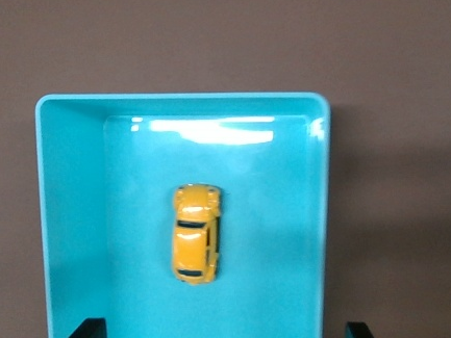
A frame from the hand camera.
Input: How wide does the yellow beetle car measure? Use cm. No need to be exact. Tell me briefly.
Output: Just about 4 cm.
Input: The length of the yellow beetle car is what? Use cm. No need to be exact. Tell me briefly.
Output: Maybe 10 cm.
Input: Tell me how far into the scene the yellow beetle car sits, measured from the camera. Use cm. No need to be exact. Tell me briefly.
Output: 40 cm from the camera.
